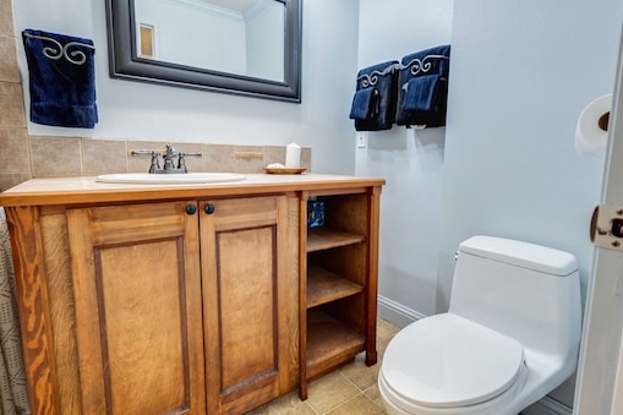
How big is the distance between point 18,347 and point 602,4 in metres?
2.26

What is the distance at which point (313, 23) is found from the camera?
1896mm

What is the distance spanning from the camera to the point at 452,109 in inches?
60.4

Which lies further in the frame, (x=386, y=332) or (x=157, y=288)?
(x=386, y=332)

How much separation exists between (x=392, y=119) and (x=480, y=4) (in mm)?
631

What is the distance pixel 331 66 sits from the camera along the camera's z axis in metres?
2.00

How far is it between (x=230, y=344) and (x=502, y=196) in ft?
4.00

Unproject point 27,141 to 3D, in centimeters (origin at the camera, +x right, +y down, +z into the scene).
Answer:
(-104, -24, 126)

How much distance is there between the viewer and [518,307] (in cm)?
118

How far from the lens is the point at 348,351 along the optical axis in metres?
1.58

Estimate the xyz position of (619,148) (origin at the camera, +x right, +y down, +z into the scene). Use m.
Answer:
(0.35, -0.07, 0.37)

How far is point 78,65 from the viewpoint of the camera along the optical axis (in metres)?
1.27

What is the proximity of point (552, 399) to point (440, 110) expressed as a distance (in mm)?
1258

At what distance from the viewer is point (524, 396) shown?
969 mm

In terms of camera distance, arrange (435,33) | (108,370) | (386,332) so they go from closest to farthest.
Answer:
(108,370), (435,33), (386,332)

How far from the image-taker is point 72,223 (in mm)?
910

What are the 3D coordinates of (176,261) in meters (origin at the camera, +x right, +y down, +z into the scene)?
(-0.42, 0.17, 1.07)

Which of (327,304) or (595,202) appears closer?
(595,202)

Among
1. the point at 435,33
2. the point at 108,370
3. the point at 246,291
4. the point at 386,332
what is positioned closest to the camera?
the point at 108,370

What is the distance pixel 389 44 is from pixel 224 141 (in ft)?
3.53

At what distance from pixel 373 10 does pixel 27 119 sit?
1781 millimetres

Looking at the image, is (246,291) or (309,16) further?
(309,16)

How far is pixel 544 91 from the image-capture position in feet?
4.00
